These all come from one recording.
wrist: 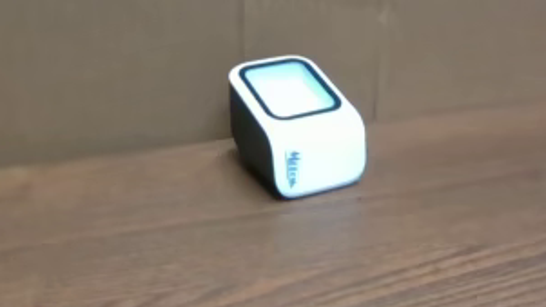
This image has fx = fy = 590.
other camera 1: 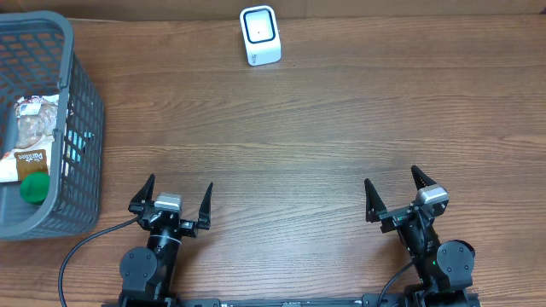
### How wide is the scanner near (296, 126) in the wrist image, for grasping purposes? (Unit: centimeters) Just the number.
11.5

